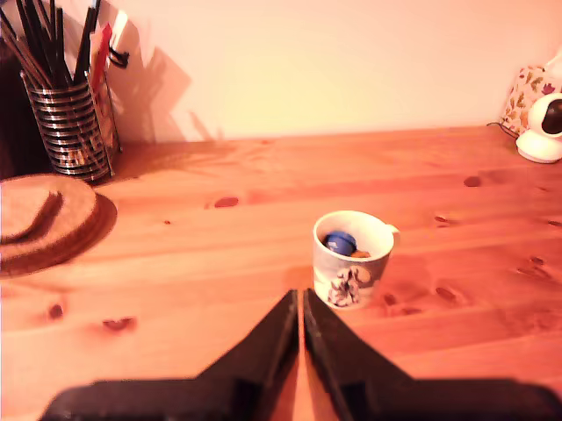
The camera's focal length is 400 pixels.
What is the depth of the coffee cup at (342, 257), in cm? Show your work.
True size ≈ 7.7 cm
Edges: (312, 244), (381, 275)
Size in the image = √((381 − 312)² + (275 − 244)²) = 76 px
Distance = focal length × true size / size in the image = 400 × 7.7 / 76 = 40.5 cm
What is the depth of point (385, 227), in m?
0.427
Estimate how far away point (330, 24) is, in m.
0.675
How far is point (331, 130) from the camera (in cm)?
79.6
